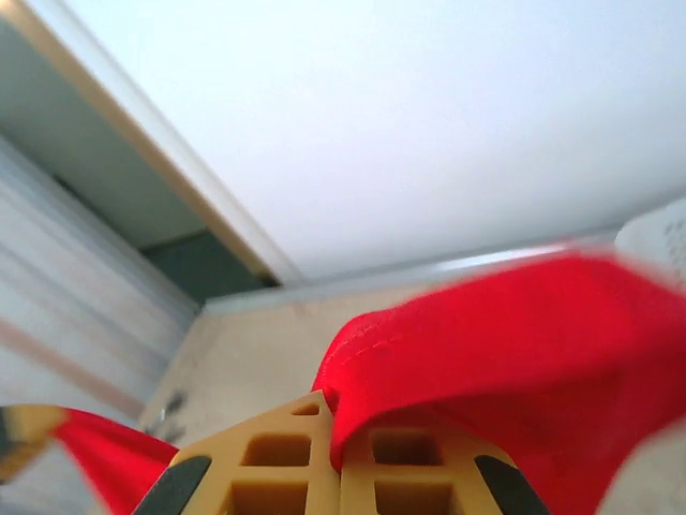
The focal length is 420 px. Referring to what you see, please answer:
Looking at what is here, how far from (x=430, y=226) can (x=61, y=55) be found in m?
0.656

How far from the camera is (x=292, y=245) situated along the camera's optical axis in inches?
34.85

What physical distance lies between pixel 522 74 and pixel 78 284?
0.873 m

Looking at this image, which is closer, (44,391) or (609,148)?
(609,148)

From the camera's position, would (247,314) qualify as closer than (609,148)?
No

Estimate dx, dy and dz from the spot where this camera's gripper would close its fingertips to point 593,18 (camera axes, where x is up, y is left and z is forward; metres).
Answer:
(0.286, -0.269, 0.353)

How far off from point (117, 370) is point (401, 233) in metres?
0.661

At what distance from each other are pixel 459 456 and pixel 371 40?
1.806ft

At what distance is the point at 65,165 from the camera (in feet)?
10.467

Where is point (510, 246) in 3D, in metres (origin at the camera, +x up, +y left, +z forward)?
(0.014, -0.269, 0.664)

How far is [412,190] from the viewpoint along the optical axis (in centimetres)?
68.5

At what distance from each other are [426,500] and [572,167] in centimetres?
62.2

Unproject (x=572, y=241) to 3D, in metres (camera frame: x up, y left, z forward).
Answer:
(0.019, -0.334, 0.603)

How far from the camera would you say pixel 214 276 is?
282.9 cm

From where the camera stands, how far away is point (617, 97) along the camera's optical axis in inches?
19.57

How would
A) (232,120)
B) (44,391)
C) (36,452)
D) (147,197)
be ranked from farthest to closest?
(147,197)
(44,391)
(232,120)
(36,452)

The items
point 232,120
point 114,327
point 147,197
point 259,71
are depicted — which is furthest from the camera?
point 147,197

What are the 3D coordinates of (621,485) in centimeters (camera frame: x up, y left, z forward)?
(-21.2, -25.9, 38.6)

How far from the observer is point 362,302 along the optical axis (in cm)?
74.0

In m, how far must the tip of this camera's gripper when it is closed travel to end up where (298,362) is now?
0.646

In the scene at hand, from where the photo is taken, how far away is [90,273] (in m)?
0.874

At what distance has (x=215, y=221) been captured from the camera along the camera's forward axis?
886 mm

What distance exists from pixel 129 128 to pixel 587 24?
70.5 centimetres

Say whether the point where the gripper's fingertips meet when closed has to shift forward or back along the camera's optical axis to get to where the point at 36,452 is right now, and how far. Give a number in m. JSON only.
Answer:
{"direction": "forward", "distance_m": 0.280}

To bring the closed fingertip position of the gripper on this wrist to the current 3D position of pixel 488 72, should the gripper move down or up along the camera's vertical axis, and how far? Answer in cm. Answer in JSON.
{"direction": "up", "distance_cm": 25.8}

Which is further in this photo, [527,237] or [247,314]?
[247,314]

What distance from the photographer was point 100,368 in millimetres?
861
